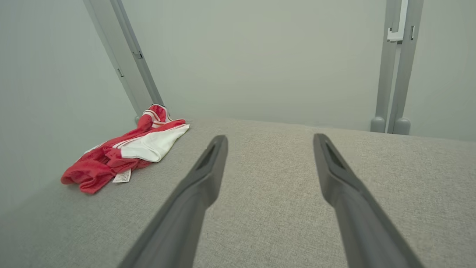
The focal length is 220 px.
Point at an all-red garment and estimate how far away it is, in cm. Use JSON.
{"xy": [127, 153], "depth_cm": 38.0}
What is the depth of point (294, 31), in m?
0.657
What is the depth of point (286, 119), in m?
0.822
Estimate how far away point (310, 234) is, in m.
0.236
